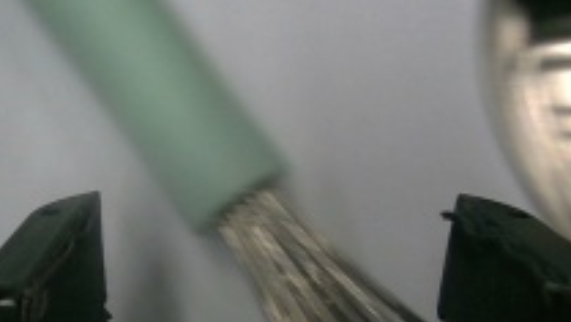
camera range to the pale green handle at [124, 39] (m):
0.126
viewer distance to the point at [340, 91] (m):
0.140
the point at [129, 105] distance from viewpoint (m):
0.125
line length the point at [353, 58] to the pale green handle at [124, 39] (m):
0.053
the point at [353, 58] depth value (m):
0.143
